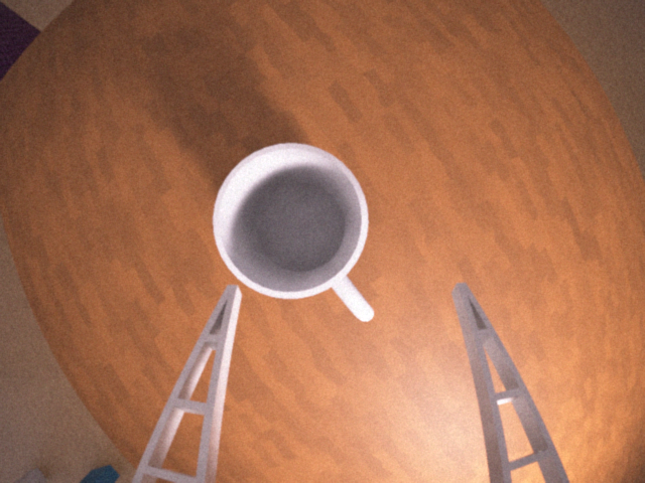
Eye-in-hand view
- the mug at (293, 223) depth estimate: 22.7 centimeters
- point (161, 145) camera depth: 22.9 centimeters
- more distant of point (19, 288) / point (269, 213): point (19, 288)
- point (115, 296) vs point (481, 334) farther: point (115, 296)
- point (351, 74) range from camera: 23.0 centimeters
- point (450, 11) distance from viewpoint: 23.1 centimeters
